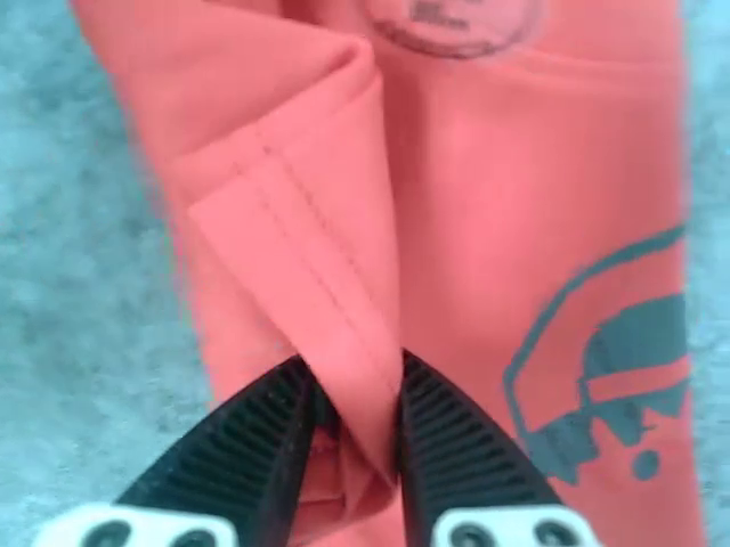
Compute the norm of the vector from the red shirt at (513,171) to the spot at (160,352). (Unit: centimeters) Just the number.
10.8
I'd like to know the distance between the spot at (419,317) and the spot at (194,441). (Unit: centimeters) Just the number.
6.7
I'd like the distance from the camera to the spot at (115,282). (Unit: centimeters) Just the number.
13.8
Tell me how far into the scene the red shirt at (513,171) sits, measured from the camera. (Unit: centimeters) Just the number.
12.4
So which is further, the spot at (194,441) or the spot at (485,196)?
spot at (485,196)
